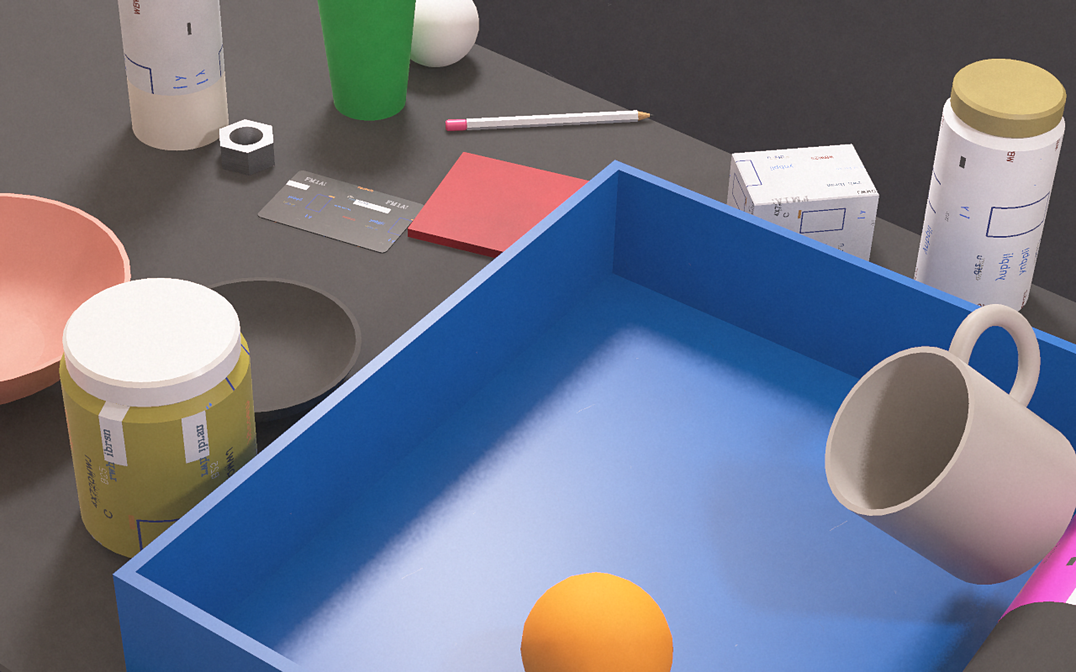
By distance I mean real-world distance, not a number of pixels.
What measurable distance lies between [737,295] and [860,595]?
214 millimetres

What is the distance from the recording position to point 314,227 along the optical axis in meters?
1.24

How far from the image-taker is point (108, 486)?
38.91 inches

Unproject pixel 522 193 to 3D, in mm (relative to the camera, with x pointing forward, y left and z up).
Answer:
(1262, 9, 86)

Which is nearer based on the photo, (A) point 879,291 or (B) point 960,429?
(B) point 960,429

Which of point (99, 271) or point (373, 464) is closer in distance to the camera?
point (373, 464)

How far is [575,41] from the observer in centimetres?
163.2

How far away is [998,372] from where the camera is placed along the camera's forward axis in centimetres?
108.0

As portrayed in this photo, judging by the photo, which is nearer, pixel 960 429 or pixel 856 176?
pixel 960 429

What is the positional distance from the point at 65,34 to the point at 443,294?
0.38 meters

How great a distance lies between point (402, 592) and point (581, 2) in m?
0.72

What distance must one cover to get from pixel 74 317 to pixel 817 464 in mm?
383

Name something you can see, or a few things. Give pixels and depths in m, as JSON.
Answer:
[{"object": "jar", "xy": [154, 406], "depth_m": 0.956}, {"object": "mug", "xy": [989, 473], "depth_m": 0.917}]

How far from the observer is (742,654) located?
97.9 cm

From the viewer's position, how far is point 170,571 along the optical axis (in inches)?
36.79

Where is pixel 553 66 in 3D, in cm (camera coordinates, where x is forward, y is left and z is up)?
(166.1, -1.2, 21.3)

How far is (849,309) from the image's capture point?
111.7cm

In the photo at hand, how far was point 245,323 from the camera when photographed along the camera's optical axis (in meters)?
1.15
